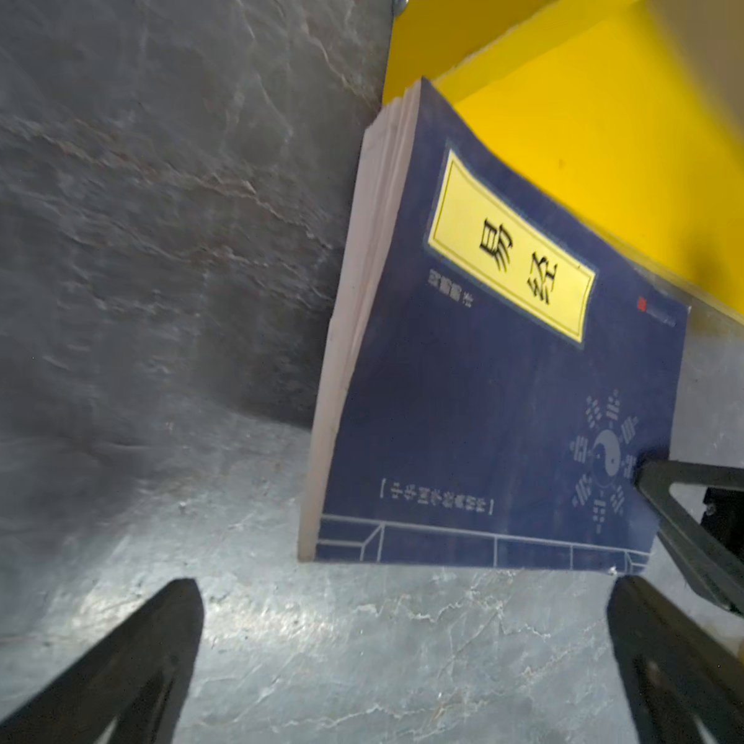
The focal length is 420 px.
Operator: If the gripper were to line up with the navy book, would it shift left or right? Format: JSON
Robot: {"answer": "right"}
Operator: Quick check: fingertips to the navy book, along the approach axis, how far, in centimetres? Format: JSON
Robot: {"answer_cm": 7.3}
